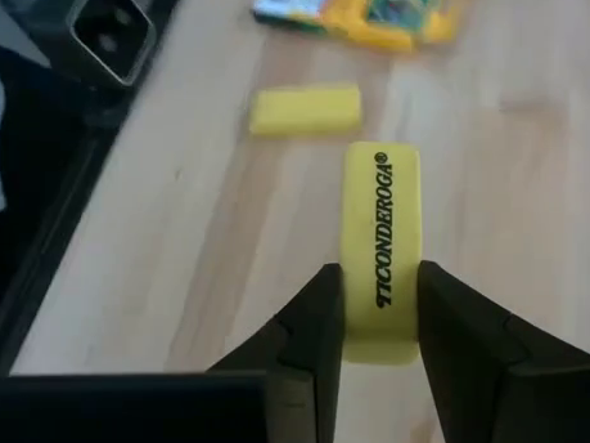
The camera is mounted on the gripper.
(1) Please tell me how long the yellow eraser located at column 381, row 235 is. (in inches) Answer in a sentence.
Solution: The longest visible dimension of the yellow eraser located at column 381, row 235 is 2.2 inches.
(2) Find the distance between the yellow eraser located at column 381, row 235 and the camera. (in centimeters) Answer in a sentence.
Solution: The yellow eraser located at column 381, row 235 sits 10.5 centimeters from the camera.
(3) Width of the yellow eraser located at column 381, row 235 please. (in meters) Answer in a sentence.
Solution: The yellow eraser located at column 381, row 235 is roughly 0.020 meters across.
